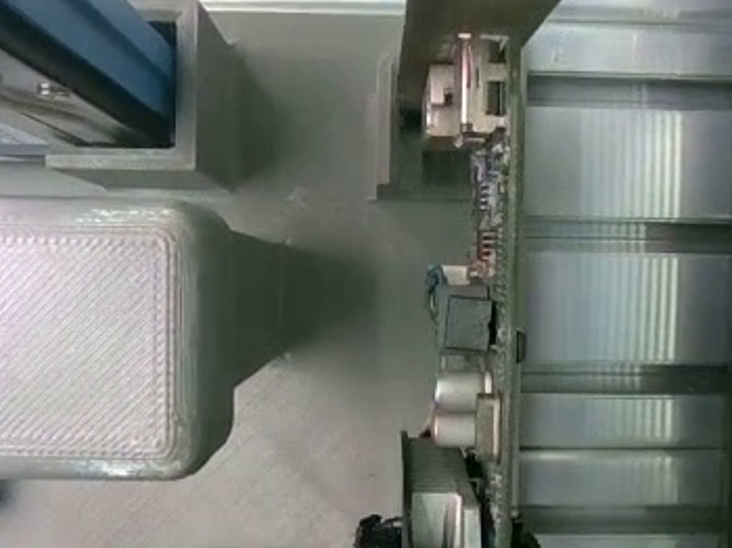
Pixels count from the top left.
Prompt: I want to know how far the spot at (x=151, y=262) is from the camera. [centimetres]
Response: In this image, the depth of the spot at (x=151, y=262) is roughly 8.2 cm.

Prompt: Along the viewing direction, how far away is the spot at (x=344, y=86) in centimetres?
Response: The scene depth at the spot at (x=344, y=86) is 22.3 cm.

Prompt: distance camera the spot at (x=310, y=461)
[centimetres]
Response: Along the camera's viewing axis, the spot at (x=310, y=461) is 22.3 cm out.

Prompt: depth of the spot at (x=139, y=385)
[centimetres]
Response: The spot at (x=139, y=385) sits 8.2 cm from the camera.

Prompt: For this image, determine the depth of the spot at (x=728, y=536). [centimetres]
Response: In this image, the depth of the spot at (x=728, y=536) is roughly 21.0 cm.

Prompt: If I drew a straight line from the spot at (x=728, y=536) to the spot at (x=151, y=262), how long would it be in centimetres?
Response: Measured in 3D, the distance from the spot at (x=728, y=536) to the spot at (x=151, y=262) is 18.7 cm.

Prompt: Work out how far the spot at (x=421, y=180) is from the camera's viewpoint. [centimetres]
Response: The spot at (x=421, y=180) has a depth from the camera of 20.1 cm.

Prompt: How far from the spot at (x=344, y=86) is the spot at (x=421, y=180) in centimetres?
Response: Taking depth into account, the spot at (x=421, y=180) and the spot at (x=344, y=86) are 4.0 cm apart.

